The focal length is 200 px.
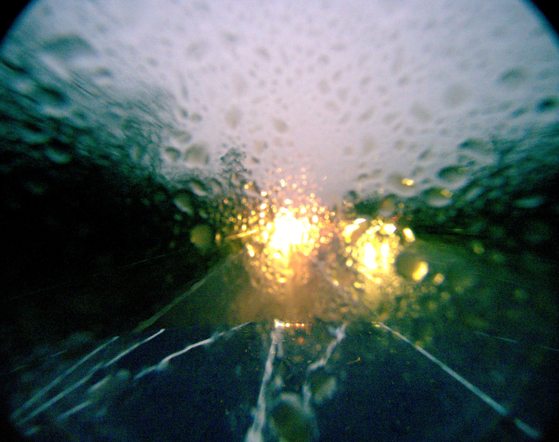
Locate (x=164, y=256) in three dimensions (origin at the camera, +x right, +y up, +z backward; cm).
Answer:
(-1078, -305, -1823)

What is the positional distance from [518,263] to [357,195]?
27.1ft

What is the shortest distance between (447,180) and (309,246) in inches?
2173

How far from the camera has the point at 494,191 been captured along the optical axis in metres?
40.5

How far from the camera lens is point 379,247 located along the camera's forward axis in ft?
36.8

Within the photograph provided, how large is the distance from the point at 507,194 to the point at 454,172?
1623 cm

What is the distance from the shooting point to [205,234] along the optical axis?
28.8 meters

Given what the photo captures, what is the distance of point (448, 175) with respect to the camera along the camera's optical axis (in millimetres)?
48690

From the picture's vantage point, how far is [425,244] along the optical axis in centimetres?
1184

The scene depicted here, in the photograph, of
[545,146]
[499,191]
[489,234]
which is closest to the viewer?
[489,234]

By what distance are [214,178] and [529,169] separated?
148ft

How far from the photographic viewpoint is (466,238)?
11.0 metres

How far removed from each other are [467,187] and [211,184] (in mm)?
58785

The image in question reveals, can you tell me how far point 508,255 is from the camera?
8.15 metres

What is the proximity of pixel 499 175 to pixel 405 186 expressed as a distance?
187 feet

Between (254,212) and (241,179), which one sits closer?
(241,179)

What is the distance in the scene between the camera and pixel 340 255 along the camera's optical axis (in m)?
9.11

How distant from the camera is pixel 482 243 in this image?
957 cm

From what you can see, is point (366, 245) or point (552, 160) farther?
point (552, 160)

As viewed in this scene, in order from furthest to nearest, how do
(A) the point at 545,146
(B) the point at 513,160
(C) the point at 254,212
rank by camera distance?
(C) the point at 254,212
(B) the point at 513,160
(A) the point at 545,146

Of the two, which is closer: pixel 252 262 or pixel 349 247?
pixel 252 262

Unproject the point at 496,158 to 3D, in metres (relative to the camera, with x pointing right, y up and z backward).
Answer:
(45.10, 13.49, -40.92)

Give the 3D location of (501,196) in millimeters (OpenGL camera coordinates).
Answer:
(39818, 4830, -35360)
